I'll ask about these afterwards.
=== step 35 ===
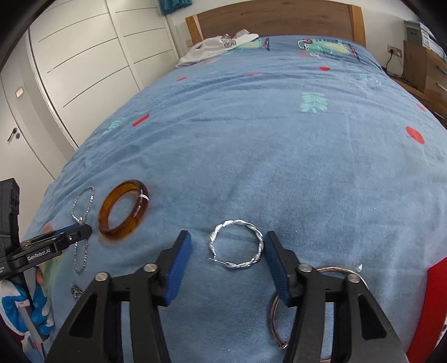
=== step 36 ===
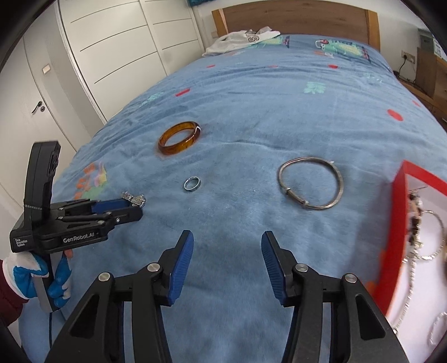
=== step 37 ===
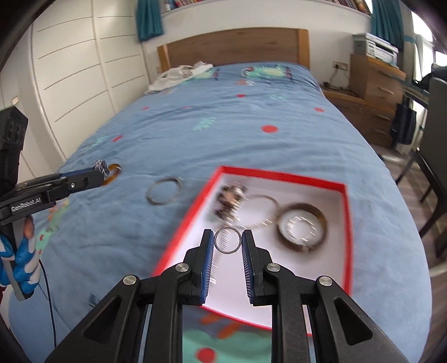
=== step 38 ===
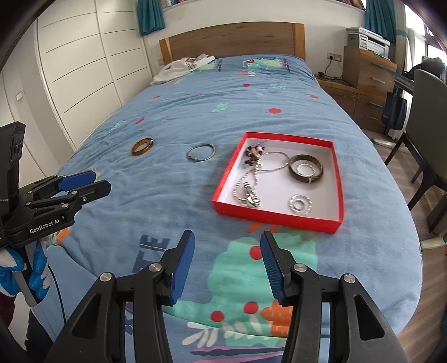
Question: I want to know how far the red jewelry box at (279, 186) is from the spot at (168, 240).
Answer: Measured in 3D, the distance from the red jewelry box at (279, 186) to the spot at (168, 240) is 0.220m.

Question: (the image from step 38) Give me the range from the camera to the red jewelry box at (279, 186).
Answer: Measured from the camera, the red jewelry box at (279, 186) is 0.310m away.

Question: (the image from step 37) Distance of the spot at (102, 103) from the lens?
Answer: From where the picture was taken, the spot at (102, 103) is about 1.101m away.

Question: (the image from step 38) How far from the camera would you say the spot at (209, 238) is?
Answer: Seen from the camera, the spot at (209, 238) lies at a depth of 0.261m.

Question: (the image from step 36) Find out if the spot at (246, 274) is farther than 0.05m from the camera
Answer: yes

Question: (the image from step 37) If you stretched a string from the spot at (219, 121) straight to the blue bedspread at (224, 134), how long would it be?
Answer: A string stretched from the spot at (219, 121) to the blue bedspread at (224, 134) would measure 0.092m.

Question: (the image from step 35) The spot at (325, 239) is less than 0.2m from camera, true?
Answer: yes

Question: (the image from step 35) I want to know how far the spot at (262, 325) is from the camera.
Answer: Judging by eye, the spot at (262, 325) is 0.079m from the camera.

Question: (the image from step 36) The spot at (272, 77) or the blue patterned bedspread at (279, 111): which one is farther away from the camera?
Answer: Of the spot at (272, 77) and the blue patterned bedspread at (279, 111), the one with the larger depth is the spot at (272, 77).

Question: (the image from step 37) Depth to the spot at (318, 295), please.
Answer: The spot at (318, 295) sits 0.058m from the camera.

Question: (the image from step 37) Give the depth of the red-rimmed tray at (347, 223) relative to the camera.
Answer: The range from the camera to the red-rimmed tray at (347, 223) is 0.176m.

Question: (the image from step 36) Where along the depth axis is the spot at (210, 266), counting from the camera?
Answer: From where the picture was taken, the spot at (210, 266) is about 0.134m away.

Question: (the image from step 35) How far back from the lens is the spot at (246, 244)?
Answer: Measured from the camera, the spot at (246, 244) is 0.116m away.

